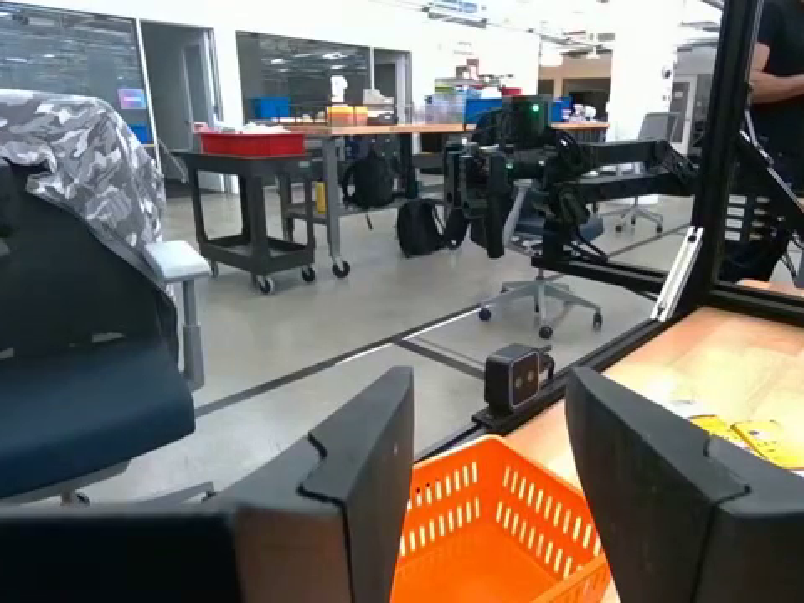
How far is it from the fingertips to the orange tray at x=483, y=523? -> 0.256 metres.
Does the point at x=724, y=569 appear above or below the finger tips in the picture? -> Below.
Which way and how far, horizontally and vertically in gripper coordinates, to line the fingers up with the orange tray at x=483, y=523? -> 0.012 metres to the right; 0.192 metres down.
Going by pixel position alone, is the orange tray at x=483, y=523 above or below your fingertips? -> Below.
